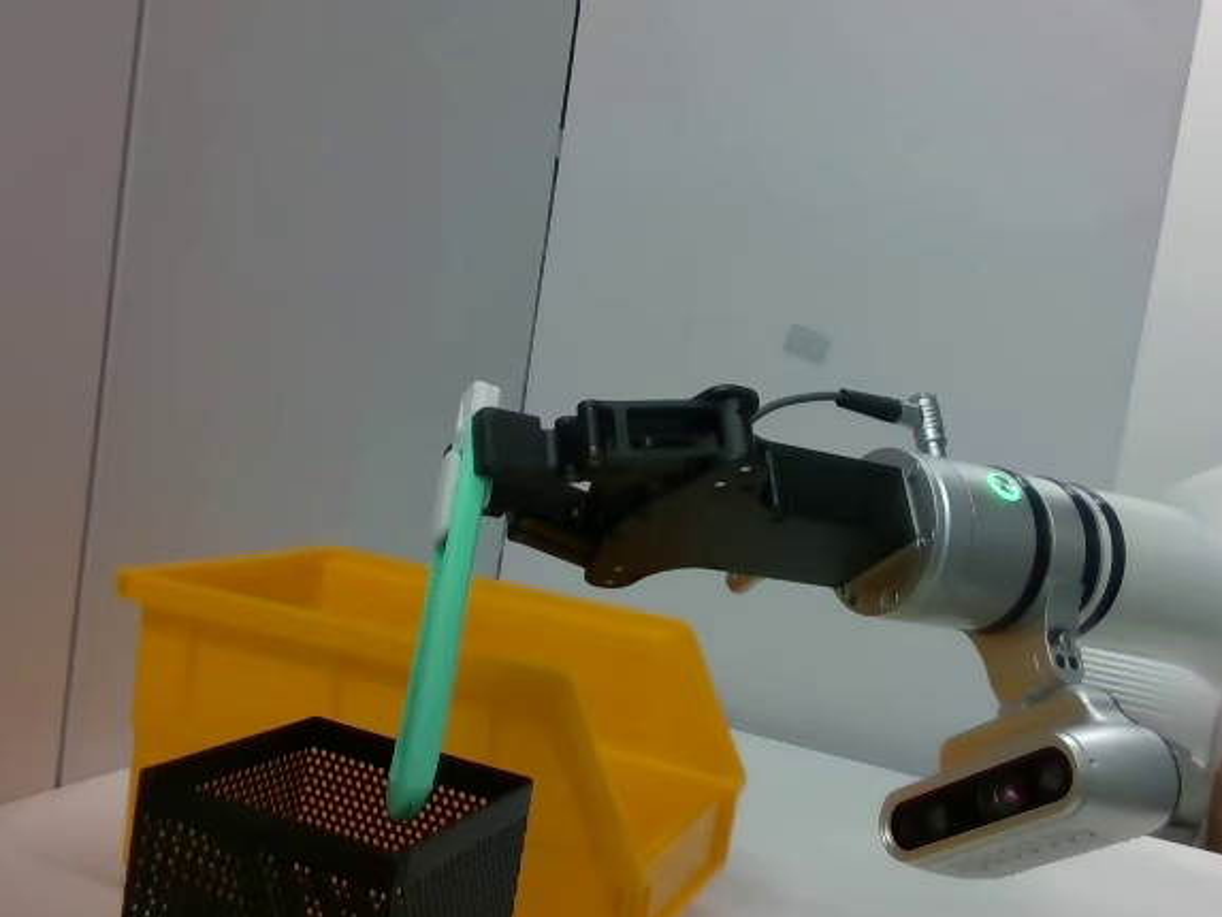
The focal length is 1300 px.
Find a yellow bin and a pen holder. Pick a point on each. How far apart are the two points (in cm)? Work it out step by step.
Yellow bin: pixel (642, 747), depth: about 55.5 cm
Pen holder: pixel (282, 905), depth: about 29.3 cm
Difference in the image plane: about 9.1 cm
Depth difference = 55.5 - 29.3 = 26.2 cm
Total distance = sqrt(difference in the image plane^2 + depth difference^2) = sqrt(9.1^2 + 26.2^2) = 27.7 cm
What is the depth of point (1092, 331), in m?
0.820
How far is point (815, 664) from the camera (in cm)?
89.3
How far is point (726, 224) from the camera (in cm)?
88.9
